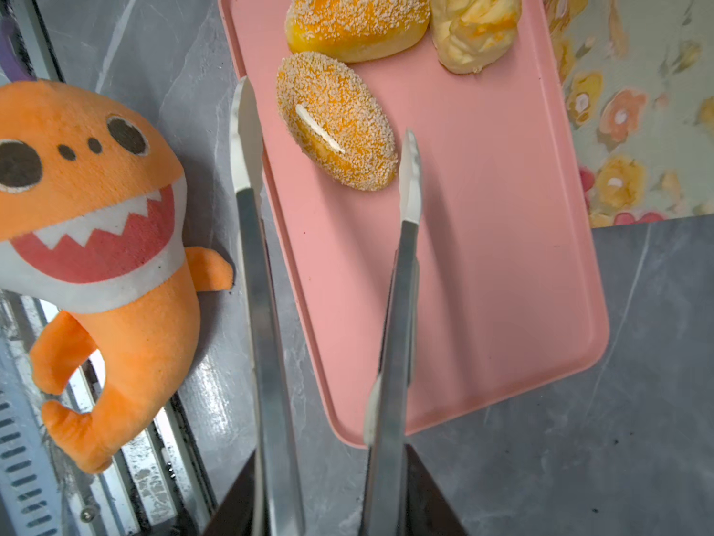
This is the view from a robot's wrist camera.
- Is the orange plush fish more or less of a hazard to an arm working on the right side of the view than to one on the left?
[A] more
[B] less
- B
- Which way, left or right, would I slide the gripper in a photo edit to move it toward the orange plush fish?
[A] right
[B] left
- B
